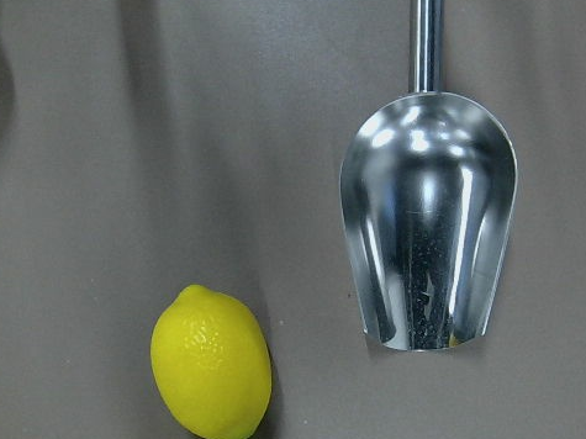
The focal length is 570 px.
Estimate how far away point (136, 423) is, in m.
0.363
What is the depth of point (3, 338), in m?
0.372
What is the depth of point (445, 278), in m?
0.326
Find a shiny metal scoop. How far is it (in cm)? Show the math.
Location: (429, 226)
Endpoints: (343, 161), (515, 183)
Size in the image = √((515 - 343)² + (183 - 161)²) = 173 px
Physical size ≈ 9.6 cm
Distance from the camera = focal length · physical size / size in the image = 570 · 9.6 / 173 = 31.6 cm
